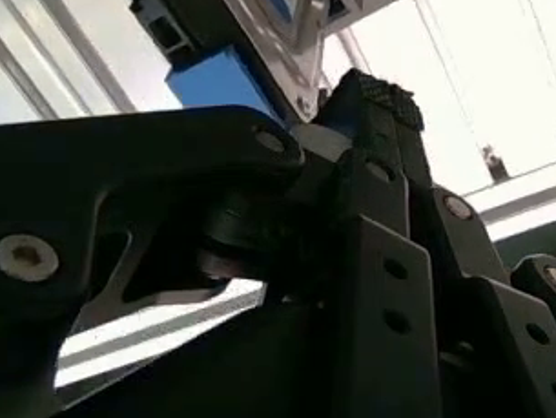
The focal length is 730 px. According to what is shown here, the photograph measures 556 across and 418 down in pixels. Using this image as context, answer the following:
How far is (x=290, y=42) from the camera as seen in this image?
0.20 meters

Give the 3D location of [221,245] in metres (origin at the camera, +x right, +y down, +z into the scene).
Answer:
(-0.008, 0.005, 0.108)

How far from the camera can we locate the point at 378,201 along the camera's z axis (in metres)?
0.11

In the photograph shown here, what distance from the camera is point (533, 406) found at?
0.08 metres

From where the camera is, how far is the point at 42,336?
2.87 inches

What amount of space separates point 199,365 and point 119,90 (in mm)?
313

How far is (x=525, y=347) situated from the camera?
0.290ft

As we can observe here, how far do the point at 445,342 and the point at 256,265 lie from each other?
3.0cm

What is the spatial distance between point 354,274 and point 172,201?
0.094 ft

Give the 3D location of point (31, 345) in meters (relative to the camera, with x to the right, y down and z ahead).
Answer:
(-0.024, 0.013, 0.073)

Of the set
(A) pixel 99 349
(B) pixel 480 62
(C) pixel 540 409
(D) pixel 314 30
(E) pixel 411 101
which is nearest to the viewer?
(C) pixel 540 409

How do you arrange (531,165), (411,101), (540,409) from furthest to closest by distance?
(531,165), (411,101), (540,409)

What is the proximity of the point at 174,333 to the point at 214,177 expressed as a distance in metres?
0.38

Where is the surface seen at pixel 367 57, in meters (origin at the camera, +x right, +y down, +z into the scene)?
(0.043, -0.073, 0.345)

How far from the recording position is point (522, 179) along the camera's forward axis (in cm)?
37.5

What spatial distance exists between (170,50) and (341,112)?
5.6 centimetres

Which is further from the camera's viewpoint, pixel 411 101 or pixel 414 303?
pixel 411 101

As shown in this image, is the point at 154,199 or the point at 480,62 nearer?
the point at 154,199

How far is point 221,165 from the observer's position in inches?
4.06

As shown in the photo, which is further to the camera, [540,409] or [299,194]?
[299,194]

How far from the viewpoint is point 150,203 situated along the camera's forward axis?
97mm

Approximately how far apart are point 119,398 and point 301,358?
22 millimetres

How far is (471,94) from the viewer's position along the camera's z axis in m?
0.35
